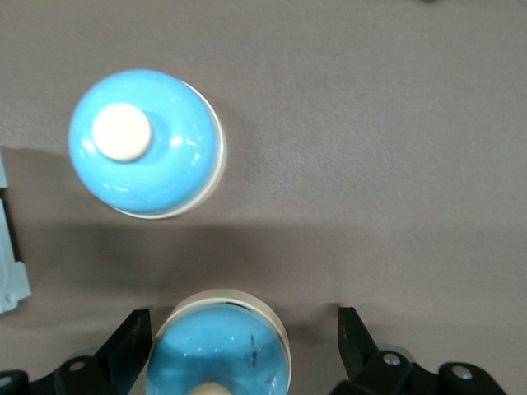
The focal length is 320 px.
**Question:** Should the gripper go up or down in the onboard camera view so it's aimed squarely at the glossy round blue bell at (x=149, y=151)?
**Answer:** up

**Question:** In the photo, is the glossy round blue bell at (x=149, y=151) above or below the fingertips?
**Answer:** above

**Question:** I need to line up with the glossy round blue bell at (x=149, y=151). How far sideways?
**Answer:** 3.0 cm to the left

